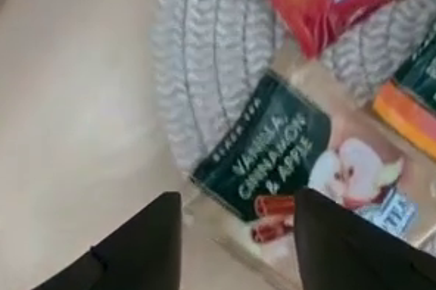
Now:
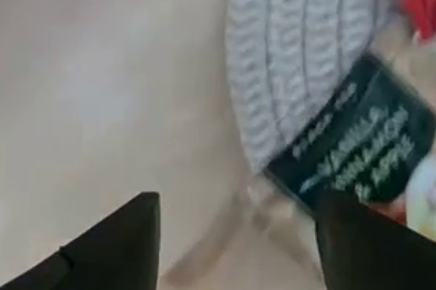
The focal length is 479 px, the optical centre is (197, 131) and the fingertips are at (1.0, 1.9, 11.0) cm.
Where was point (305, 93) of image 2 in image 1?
[221, 110]
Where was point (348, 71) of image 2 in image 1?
[254, 88]
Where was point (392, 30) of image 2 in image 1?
[287, 52]
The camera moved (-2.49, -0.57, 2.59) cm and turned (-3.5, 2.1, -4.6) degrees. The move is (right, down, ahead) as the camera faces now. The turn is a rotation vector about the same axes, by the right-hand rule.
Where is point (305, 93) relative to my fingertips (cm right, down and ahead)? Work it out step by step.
Match in image 1: (221, 110)
Lens distortion: small
Without the rotation = (221, 110) rotated by (3.5, -2.1, 4.6) degrees = (206, 82)
Disparity in x = 206 - 305 = -99 px
Pixels from centre = 206 - 197 = 9 px
Depth = (focal length · move right - pixels from centre · move ahead) / disparity = (479 · (-2.49) - 9 · 2.59) / (-99) = (-1192.71 - 23.31) / (-99) = -1216.02 / (-99) = 12.3 cm
Right of the camera = (x - centre x) · depth / focal length = (305 - 197) · 12.3 / 479 = 2.8 cm
Down from the camera = (y - centre y) · depth / focal length = (93 - 131) · 12.3 / 479 = -1.0 cm
From the fingertips = (right, down, depth) - fingertips = (2.8, -1.0, 12.3) - (1.0, 1.9, 11.0) = (1.8, -2.9, 1.3) cm
Is that point where the fingertips would close? no
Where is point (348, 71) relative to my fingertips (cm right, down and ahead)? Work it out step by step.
Match in image 1: (254, 88)
Lens distortion: small
Without the rotation = (254, 88) rotated by (3.5, -2.1, 4.6) degrees = (241, 63)
Disparity in x = 241 - 348 = -107 px
Pixels from centre = 241 - 197 = 44 px
Depth = (focal length · move right - pixels from centre · move ahead) / disparity = (479 · (-2.49) - 44 · 2.59) / (-107) = (-1192.71 - 113.96) / (-107) = -1306.67 / (-107) = 12.2 cm
Right of the camera = (x - centre x) · depth / focal length = (348 - 197) · 12.2 / 479 = 3.8 cm
Down from the camera = (y - centre y) · depth / focal length = (71 - 131) · 12.2 / 479 = -1.5 cm
From the fingertips = (right, down, depth) - fingertips = (3.8, -1.5, 12.2) - (1.0, 1.9, 11.0) = (2.8, -3.4, 1.2) cm
Is that point where the fingertips would close? no
